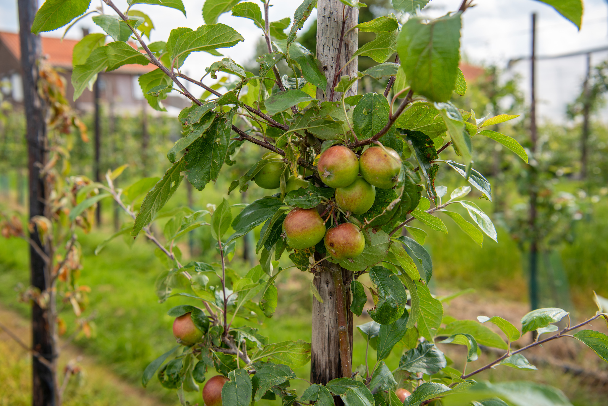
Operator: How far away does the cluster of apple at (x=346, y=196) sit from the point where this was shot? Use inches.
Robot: The cluster of apple at (x=346, y=196) sits about 25 in away.
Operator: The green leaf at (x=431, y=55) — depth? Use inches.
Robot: Roughly 19 in from the viewpoint.
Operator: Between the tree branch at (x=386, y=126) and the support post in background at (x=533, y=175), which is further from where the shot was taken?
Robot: the support post in background
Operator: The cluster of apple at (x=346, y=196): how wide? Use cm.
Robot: 17 cm wide.
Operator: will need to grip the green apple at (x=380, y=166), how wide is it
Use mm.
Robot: 58 mm
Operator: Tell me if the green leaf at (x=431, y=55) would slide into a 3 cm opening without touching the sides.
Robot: No
